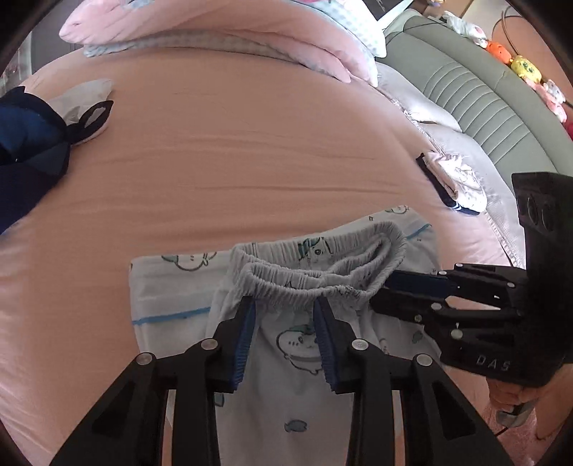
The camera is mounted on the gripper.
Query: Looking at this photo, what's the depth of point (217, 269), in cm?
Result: 12.6 centimeters
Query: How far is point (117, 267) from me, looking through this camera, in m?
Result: 0.117 meters
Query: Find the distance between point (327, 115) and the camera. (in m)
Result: 0.313 meters
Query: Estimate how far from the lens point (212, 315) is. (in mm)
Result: 111 millimeters
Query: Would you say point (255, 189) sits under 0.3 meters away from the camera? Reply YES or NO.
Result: YES
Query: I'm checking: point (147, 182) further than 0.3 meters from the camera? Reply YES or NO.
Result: NO
